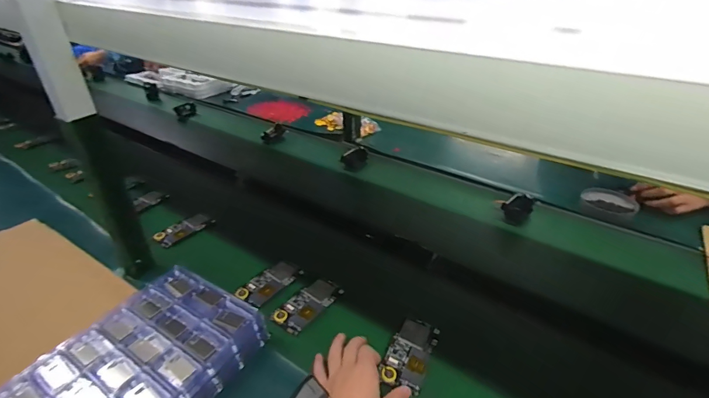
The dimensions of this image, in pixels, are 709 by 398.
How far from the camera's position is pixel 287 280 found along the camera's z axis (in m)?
0.718

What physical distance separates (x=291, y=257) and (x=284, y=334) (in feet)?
2.456

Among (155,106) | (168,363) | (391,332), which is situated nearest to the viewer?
(168,363)

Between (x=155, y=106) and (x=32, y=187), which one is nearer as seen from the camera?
(x=32, y=187)

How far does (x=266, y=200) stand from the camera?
50.45 inches

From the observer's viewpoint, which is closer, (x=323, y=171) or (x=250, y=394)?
(x=250, y=394)

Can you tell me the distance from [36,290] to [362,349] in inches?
37.18

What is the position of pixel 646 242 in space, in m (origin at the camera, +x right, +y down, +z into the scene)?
(0.594, 0.089, 0.808)

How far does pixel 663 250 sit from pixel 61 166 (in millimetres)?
1537

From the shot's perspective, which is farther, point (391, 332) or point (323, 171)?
point (323, 171)

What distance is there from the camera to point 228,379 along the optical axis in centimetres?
55.8

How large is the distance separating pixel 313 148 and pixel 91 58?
1457mm

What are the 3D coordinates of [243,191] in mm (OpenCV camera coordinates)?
(-343, -24, 1232)

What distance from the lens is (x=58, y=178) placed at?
45.75 inches

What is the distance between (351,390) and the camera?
484 millimetres

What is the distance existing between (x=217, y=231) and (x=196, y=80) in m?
0.753

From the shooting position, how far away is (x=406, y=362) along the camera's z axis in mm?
577

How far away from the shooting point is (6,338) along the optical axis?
3.392ft

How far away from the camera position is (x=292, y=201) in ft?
4.307

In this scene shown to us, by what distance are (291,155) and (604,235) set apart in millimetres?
860

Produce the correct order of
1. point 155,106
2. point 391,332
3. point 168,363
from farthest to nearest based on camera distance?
point 155,106 → point 391,332 → point 168,363

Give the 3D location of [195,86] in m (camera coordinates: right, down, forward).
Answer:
(-0.625, -0.446, 1.566)

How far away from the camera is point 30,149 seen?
1.275 metres
